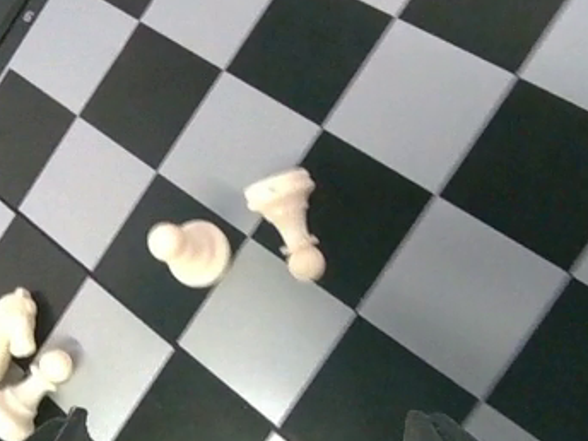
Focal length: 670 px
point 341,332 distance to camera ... 152 millimetres
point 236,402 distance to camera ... 156 millimetres
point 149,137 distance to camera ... 175 millimetres
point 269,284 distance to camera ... 159 millimetres
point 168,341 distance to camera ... 163 millimetres
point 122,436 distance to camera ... 162 millimetres
